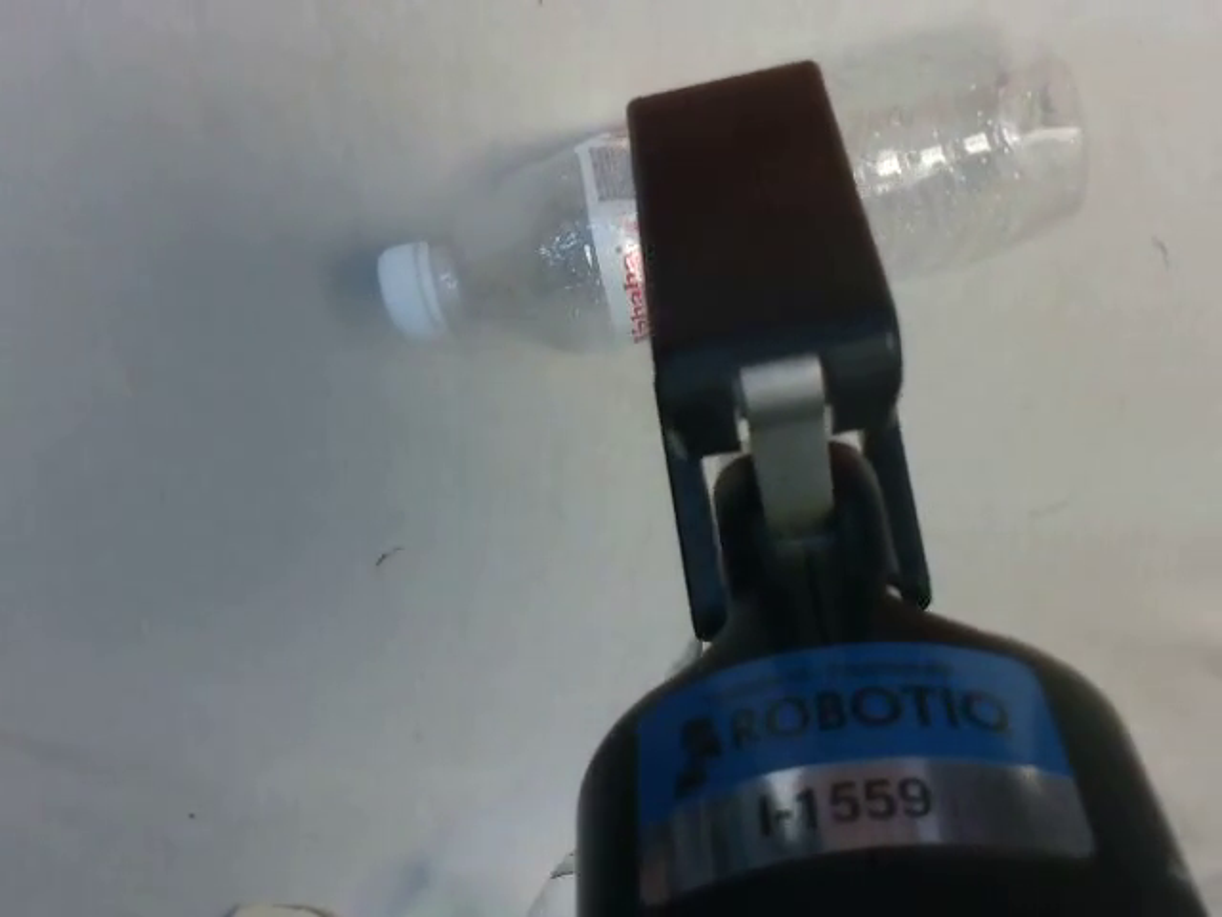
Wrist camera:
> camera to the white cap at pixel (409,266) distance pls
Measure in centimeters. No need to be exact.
Approximately 38 cm.
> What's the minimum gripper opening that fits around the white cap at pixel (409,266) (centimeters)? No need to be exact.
About 2 cm, judging by the image.
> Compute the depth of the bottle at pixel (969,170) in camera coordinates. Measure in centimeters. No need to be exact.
About 36 cm.
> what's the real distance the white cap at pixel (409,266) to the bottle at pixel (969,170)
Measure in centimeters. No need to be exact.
Roughly 18 cm in a straight line.
